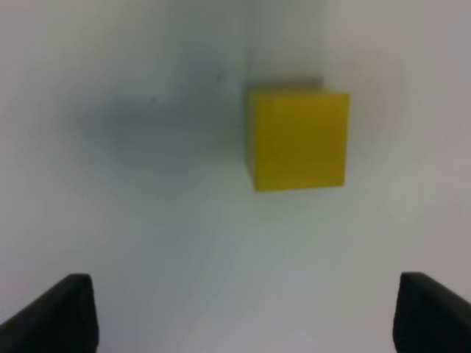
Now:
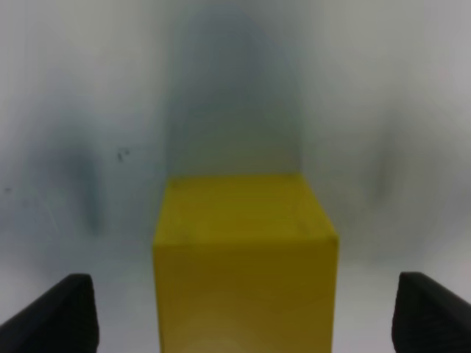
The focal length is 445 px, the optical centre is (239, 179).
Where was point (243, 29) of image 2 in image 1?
[277, 0]
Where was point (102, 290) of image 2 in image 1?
[191, 173]
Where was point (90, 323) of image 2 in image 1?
on the gripper
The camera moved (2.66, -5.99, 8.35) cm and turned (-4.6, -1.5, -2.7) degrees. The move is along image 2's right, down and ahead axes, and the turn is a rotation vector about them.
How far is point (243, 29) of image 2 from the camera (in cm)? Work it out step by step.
In image 1: (277, 0)
Lens distortion: small
With the camera's turn undone = (277, 0) rotated by (4.6, 1.5, 2.7) degrees = (300, -41)
Shift in y = -41 - 29 = -70 px
Pixels from centre = -41 - 179 = -220 px
Depth = (focal length * move down - pixels from centre * move ahead) / shift = (445 * (-5.99) - (-220) * 8.35) / (-70) = (-2665.55 - (-1837)) / (-70) = -828.55 / (-70) = 11.8 cm
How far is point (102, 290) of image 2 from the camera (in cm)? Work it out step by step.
In image 1: (191, 173)
Lens distortion: small
With the camera's turn undone = (191, 173) rotated by (4.6, 1.5, 2.7) degrees = (204, 135)
Shift in y = 135 - 290 = -155 px
Pixels from centre = 135 - 179 = -44 px
Depth = (focal length * move down - pixels from centre * move ahead) / shift = (445 * (-5.99) - (-44) * 8.35) / (-155) = (-2665.55 - (-367.4)) / (-155) = -2298.15 / (-155) = 14.8 cm
